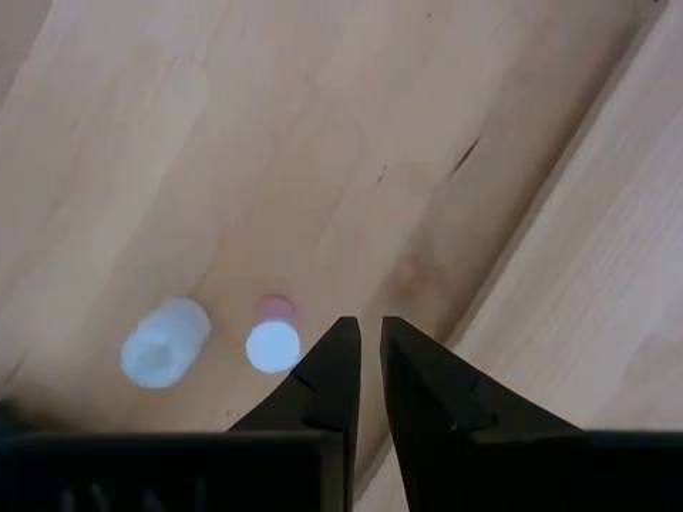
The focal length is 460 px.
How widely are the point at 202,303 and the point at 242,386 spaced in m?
0.058

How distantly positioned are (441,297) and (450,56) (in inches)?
5.69

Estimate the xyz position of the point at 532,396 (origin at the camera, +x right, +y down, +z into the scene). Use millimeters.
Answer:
(107, 79, 261)

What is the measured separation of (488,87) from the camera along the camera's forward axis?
0.276 meters

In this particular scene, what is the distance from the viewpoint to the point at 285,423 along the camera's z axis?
2.35 inches

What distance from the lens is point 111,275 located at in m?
0.267

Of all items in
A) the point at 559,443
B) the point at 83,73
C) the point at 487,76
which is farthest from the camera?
the point at 487,76

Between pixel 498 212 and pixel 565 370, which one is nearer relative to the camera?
pixel 565 370

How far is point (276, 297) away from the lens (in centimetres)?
28.1

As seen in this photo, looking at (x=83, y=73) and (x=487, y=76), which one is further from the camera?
(x=487, y=76)

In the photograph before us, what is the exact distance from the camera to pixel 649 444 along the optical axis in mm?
36

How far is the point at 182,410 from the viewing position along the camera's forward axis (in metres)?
0.285

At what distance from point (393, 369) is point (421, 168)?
0.209 m

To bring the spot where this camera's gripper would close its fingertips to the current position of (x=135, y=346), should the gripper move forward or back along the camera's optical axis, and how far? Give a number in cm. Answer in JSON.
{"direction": "forward", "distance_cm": 10.6}

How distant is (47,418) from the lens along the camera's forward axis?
0.903ft

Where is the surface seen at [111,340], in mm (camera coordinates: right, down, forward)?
(-140, 51, 273)

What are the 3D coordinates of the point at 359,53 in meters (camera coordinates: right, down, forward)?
(0.010, -0.116, 0.265)

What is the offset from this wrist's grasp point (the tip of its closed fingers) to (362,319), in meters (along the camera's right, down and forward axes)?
(0.007, 0.020, 0.180)

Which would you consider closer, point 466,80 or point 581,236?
point 581,236

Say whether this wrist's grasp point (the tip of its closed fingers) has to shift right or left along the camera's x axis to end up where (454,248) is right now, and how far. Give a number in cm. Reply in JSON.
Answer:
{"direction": "right", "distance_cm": 6.4}

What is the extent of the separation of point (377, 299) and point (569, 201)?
0.120m

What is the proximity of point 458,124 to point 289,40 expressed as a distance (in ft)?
0.360

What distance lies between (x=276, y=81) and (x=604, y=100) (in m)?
0.176

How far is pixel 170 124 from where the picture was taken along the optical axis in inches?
10.18

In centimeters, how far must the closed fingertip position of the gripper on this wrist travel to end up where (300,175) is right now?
17.8

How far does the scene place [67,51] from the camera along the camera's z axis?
0.246m

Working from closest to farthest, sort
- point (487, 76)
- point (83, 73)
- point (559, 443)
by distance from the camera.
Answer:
1. point (559, 443)
2. point (83, 73)
3. point (487, 76)
